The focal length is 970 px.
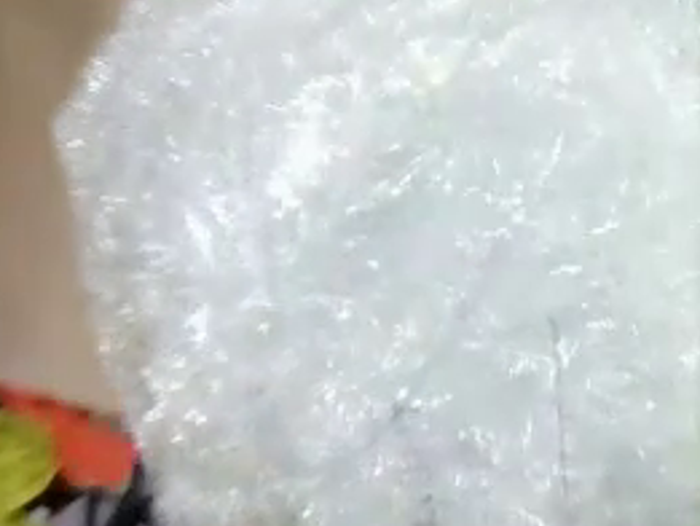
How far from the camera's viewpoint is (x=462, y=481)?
0.10 meters

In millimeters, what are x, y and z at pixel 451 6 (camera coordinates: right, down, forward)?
(9, -23, 85)

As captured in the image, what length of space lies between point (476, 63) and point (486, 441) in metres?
0.04

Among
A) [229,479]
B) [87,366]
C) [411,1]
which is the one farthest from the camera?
[87,366]

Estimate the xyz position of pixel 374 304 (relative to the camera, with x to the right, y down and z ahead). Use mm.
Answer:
(2, 4, 96)

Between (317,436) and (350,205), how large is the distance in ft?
0.09

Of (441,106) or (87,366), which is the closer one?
(441,106)

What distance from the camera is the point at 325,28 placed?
0.09 meters

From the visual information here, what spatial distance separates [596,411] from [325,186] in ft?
0.12

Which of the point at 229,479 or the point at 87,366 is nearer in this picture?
the point at 229,479

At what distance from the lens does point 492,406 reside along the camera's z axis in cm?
9.9

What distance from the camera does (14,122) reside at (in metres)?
0.56

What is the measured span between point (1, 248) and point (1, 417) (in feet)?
3.91

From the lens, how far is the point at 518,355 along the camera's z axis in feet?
0.32

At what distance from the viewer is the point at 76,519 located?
2089 millimetres

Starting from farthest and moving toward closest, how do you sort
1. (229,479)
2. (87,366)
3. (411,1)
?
(87,366), (229,479), (411,1)

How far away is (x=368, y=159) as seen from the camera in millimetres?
90

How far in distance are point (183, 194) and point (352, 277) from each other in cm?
1.8

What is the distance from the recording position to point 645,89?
87 millimetres

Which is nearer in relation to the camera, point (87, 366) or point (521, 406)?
point (521, 406)

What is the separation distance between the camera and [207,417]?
0.10 m

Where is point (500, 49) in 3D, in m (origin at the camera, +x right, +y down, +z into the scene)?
(0.013, -0.019, 0.085)
